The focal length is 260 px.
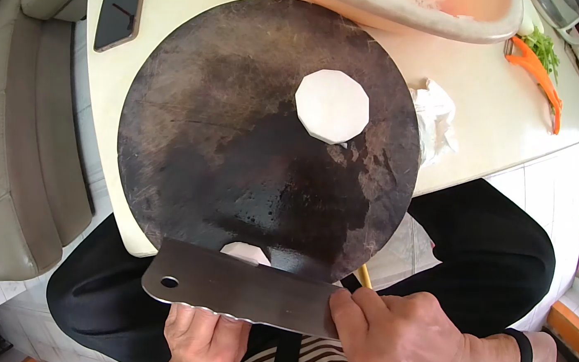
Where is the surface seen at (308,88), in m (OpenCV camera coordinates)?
(0.016, -0.072, 0.190)

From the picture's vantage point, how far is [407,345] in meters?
0.112

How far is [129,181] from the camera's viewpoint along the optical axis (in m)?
0.232

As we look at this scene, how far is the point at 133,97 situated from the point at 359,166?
0.785ft

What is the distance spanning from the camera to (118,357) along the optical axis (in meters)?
0.204

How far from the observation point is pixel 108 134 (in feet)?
0.876

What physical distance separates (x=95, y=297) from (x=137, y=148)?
181mm

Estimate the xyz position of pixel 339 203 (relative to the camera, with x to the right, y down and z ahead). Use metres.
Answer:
(0.046, 0.020, 0.233)

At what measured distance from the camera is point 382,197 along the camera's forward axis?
23.1 cm

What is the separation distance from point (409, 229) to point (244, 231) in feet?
2.218

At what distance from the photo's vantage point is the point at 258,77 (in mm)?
223

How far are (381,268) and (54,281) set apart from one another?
2.742 feet

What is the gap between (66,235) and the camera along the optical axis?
0.556m

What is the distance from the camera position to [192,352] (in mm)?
150

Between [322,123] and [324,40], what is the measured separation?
9.6cm

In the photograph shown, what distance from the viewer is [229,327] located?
0.558 ft

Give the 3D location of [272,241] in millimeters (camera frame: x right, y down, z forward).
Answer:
(-16, 57, 238)

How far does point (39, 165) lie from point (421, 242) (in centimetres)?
129.3
